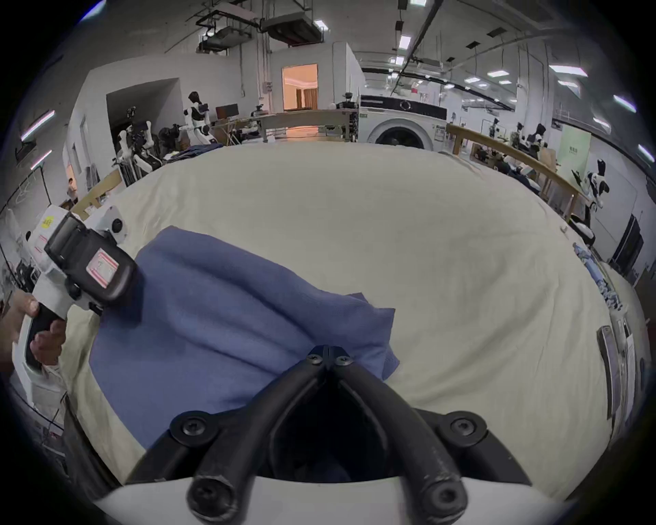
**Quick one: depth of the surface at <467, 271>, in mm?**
Close to 172 mm.

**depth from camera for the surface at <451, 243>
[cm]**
It's 21 cm away.

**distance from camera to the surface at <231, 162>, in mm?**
Roughly 521 mm from the viewpoint.

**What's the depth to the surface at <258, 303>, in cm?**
Depth: 18 cm.

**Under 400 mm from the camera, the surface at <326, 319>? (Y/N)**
Y

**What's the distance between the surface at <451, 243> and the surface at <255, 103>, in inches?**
Roughly 251 in in a straight line.

